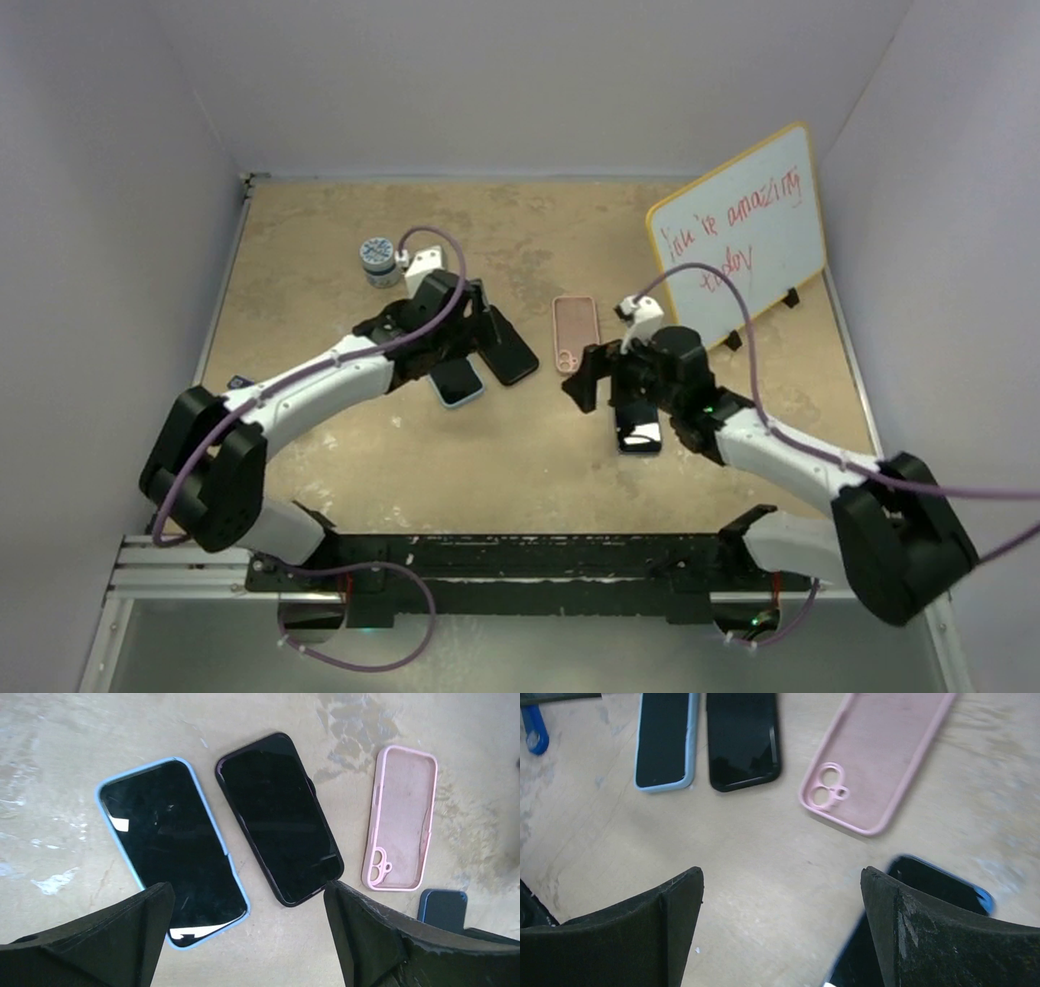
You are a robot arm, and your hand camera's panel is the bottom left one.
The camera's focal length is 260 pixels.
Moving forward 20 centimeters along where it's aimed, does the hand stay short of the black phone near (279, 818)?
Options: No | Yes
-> No
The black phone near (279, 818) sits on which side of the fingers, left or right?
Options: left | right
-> right
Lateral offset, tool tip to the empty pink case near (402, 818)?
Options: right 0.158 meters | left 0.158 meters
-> right 0.158 meters
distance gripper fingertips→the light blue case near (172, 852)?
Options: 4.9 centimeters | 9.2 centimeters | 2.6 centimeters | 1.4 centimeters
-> 9.2 centimeters
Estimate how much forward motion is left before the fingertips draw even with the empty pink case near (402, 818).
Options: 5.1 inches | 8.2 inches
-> 5.1 inches
